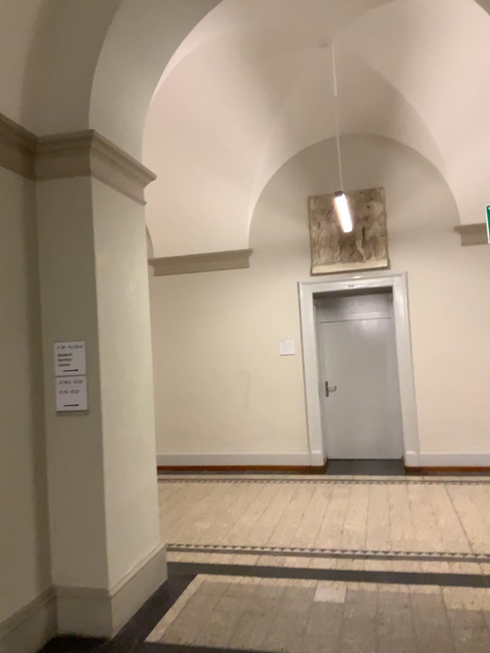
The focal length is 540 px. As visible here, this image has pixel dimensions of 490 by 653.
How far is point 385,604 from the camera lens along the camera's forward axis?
11.1 ft

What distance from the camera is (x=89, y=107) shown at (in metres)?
3.42

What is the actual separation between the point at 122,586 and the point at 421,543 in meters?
2.38

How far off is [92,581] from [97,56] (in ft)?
10.5

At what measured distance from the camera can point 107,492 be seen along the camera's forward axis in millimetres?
3268

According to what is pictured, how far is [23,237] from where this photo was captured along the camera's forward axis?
3277mm

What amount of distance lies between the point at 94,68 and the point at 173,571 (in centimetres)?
356

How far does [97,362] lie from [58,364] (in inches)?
9.9

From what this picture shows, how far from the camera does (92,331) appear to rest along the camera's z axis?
3.26 metres

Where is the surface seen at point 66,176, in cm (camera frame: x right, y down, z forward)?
(-110, -89, 336)

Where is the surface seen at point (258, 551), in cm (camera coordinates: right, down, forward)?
(11, 189, 441)

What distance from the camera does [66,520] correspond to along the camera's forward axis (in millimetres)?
3244

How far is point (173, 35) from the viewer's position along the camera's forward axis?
3.88 m

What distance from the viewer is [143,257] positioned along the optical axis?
4086mm

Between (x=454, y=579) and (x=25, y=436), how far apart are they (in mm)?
2980

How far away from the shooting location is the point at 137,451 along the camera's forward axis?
12.2ft

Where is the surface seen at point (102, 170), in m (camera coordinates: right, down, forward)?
(-0.93, -0.98, 3.57)

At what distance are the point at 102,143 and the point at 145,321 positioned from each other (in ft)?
4.14
